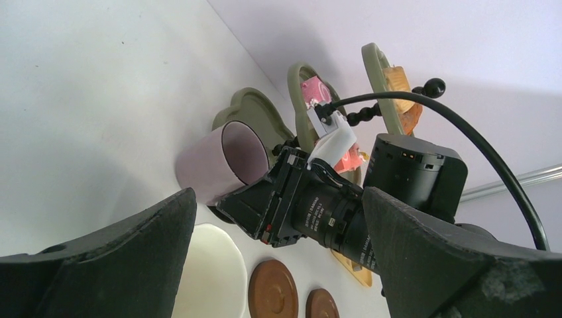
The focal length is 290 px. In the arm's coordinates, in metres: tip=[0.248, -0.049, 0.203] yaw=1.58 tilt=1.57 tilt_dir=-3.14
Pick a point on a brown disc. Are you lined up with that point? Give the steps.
Brown disc: pixel (272, 289)
Where the gripper would land if lowered straight down: (86, 268)
Error right in the picture ≈ 0.249 m
Error up in the picture ≈ 0.035 m (measured in the arm's xy plane; from this camera angle, the point appears below the landing spot)
Picture right, in the arm's axes = (cos(yaw), sin(yaw)) = (cos(1.58), sin(1.58)) = (-0.009, 1.000)
Picture up, in the arm's axes = (-sin(yaw), cos(yaw)) = (-1.000, -0.009)
Move = error right × picture right + error up × picture up = 0.249 × (-0.009, 1.000) + 0.035 × (-1.000, -0.009) = (-0.037, 0.249) m
New position = tip + move = (0.248, -0.049) + (-0.037, 0.249) = (0.211, 0.200) m
Distance to move = √((-0.037)² + 0.249²) = 0.252 m
Lined up (within 0.02 m)? 0.252 ≥ 0.02, so no
